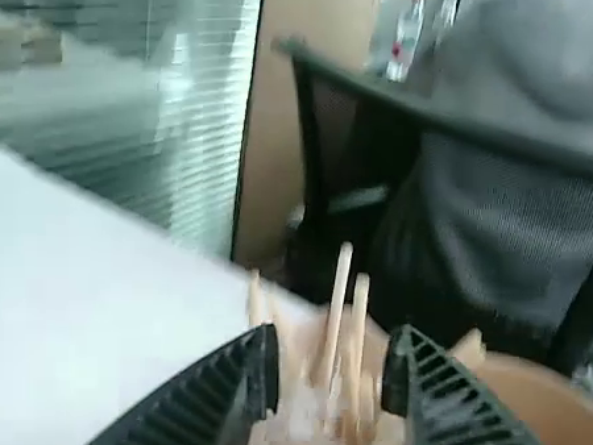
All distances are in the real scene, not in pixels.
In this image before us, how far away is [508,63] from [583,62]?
8.7cm

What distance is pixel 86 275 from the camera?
1.649 ft

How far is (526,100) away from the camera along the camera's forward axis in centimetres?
72.2

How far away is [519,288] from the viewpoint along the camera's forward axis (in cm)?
71.9

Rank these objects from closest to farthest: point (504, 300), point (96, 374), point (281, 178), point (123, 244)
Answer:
point (96, 374)
point (123, 244)
point (504, 300)
point (281, 178)

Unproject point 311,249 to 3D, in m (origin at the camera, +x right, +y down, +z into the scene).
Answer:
(0.023, 0.041, 0.898)

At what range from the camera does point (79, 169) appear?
0.913 metres

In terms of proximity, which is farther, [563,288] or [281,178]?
[281,178]

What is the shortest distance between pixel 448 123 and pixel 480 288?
0.760 ft

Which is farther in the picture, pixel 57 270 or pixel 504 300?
pixel 504 300

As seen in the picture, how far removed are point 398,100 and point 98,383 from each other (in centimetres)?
45.5

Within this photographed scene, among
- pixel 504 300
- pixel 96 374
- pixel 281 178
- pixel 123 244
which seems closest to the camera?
pixel 96 374

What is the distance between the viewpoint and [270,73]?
110.2 centimetres

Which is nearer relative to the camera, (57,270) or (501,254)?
(57,270)

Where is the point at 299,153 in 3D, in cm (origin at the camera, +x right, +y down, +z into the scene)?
(0.7, -14.5, 125.6)

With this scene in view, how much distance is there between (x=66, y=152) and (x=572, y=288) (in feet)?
2.330

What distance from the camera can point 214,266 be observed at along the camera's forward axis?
545 millimetres

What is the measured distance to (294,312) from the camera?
0.509 meters

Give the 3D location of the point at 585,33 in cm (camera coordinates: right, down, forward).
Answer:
(33.2, -21.6, 68.3)

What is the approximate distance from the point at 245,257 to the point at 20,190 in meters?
0.684

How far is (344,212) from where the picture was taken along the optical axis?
2.835 feet

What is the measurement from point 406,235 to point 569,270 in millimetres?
210

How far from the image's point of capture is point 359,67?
1.309 meters
